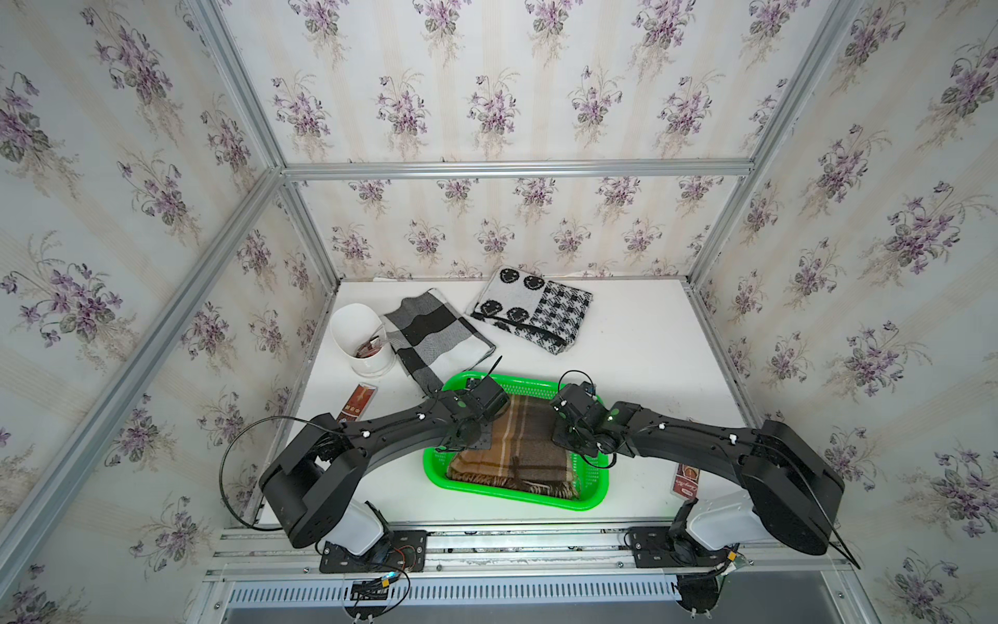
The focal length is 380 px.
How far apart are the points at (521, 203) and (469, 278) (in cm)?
31.5
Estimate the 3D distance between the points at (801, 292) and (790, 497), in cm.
61.7
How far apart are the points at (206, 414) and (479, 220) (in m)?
0.80
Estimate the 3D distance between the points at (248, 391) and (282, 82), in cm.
69.1
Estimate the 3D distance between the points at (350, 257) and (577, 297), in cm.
71.9
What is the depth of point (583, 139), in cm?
94.6
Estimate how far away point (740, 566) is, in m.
0.72
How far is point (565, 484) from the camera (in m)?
0.80
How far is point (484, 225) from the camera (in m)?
1.13
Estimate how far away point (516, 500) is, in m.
0.73
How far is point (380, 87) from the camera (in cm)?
84.3
